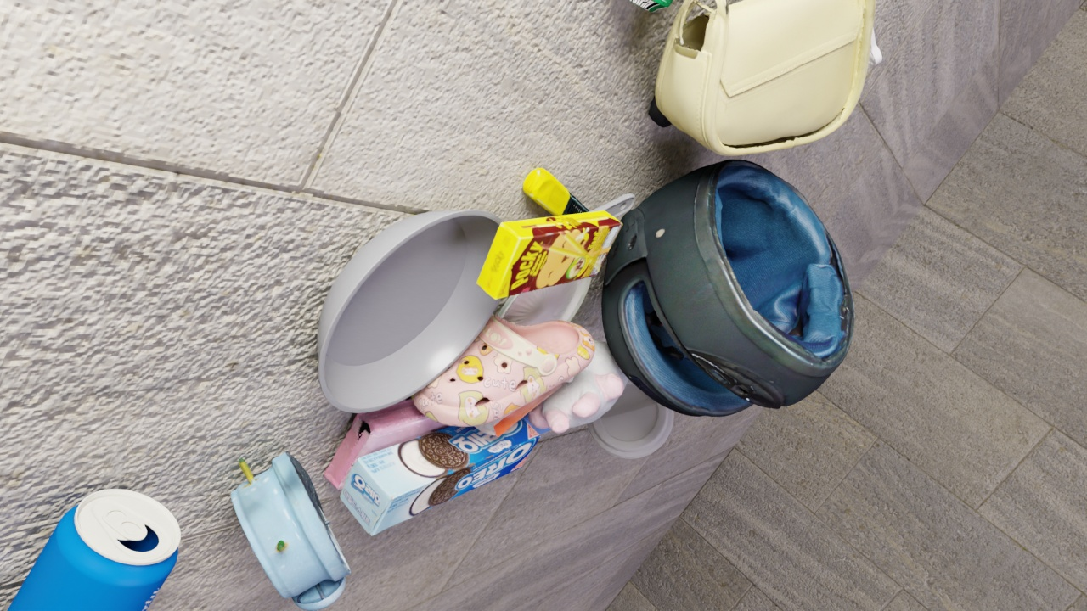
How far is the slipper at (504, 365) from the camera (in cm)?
76.2
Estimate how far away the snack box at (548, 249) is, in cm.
68.0
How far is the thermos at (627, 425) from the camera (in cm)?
124.9
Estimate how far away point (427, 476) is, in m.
0.765
